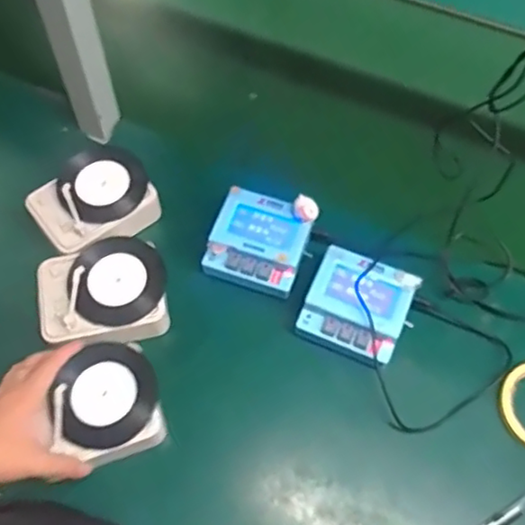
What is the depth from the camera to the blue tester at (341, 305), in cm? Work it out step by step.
Edge pixels: (309, 285), (404, 325)
Actual size across the line of sight ≈ 10.8 cm
Size in pixels = √((404 − 309)² + (325 − 285)²) = 103 px
Focal length ≈ 610 px
Distance from the camera = focal length × actual size / size in pixels = 610 × 10.8 / 103 = 64.0 cm
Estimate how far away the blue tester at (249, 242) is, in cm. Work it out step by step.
Edge pixels: (212, 226), (302, 257)
Actual size across the line of sight ≈ 10.6 cm
Size in pixels = √((302 − 212)² + (257 − 226)²) = 95 px
Distance from the camera = focal length × actual size / size in pixels = 610 × 10.6 / 95 = 68.1 cm
